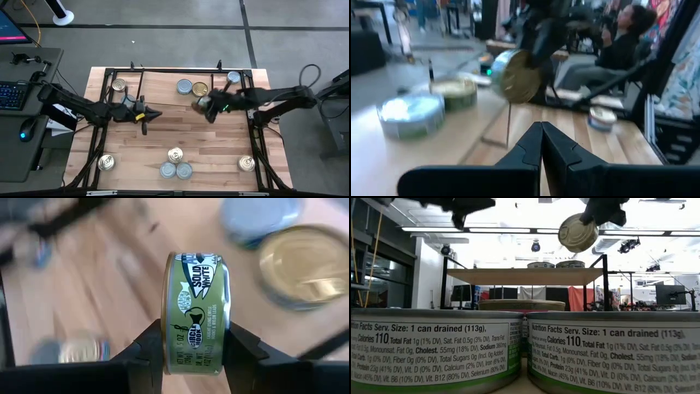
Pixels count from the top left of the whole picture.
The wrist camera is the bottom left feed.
Judging by the image, how wide do you think the green-labelled round gold tin near (194,311) is? Use cm. Use a full sentence. Side to side, the width of the green-labelled round gold tin near (194,311) is about 3.2 centimeters.
What is the true length of the green-labelled round gold tin near (194,311), not its size in pixels? Use cm. Use a full sentence. The longest side of the green-labelled round gold tin near (194,311) is approximately 6.4 centimeters.
